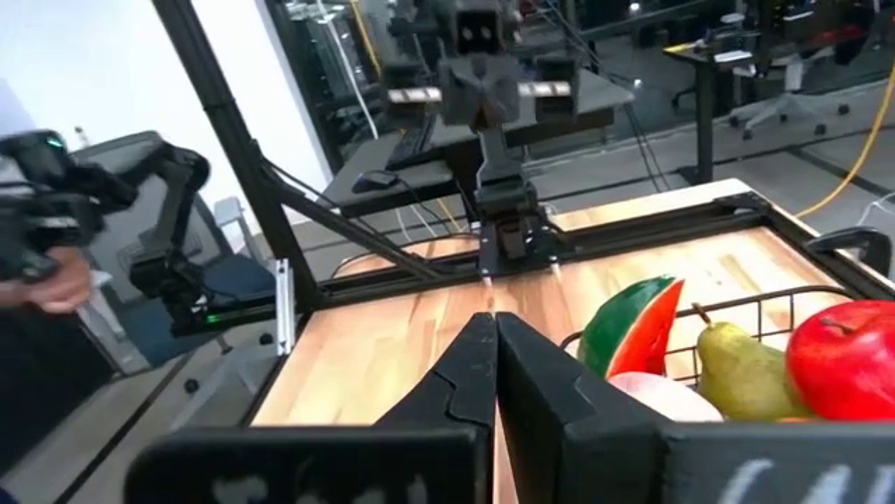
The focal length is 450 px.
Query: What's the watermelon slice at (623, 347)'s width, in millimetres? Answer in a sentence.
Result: Width-wise, the watermelon slice at (623, 347) comes in at 53 mm.
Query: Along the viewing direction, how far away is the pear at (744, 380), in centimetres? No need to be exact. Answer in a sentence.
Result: In camera coordinates, the pear at (744, 380) has a depth of 31 cm.
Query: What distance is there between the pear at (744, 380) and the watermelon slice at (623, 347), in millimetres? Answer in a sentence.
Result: The real-world distance between the pear at (744, 380) and the watermelon slice at (623, 347) is approximately 88 mm.
